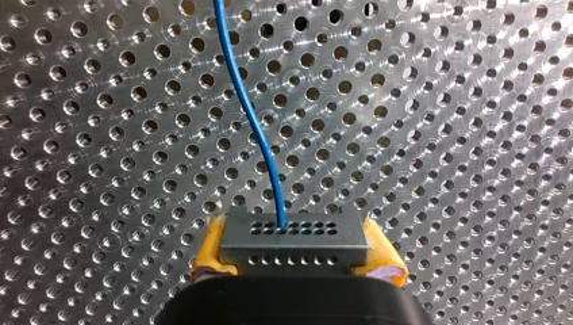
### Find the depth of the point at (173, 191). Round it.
0.26 m

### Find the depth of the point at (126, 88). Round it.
0.24 m

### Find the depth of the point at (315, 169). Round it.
0.27 m

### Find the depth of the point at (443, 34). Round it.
0.24 m

